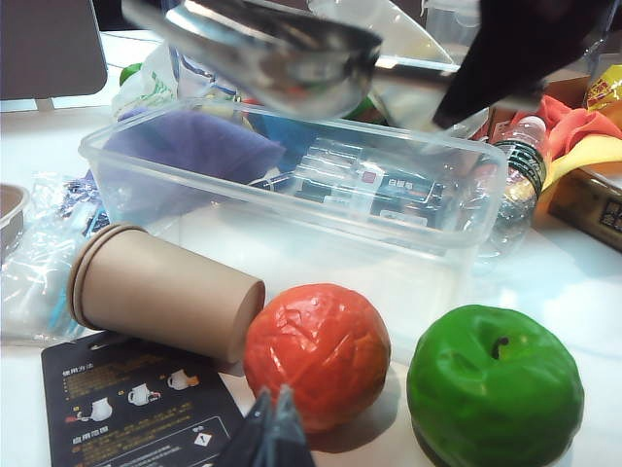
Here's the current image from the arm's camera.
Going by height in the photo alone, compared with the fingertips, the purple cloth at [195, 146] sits higher.
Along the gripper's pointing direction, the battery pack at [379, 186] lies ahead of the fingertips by 0.332 meters.
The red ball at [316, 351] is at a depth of 0.206 meters.
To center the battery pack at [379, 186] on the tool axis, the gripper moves 0.064 meters to the right and 0.086 meters down.
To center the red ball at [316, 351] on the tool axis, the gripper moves 0.007 meters to the right and 0.068 meters down.
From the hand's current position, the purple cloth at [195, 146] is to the left.
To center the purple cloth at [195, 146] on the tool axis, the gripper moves 0.112 meters to the left and 0.052 meters down.
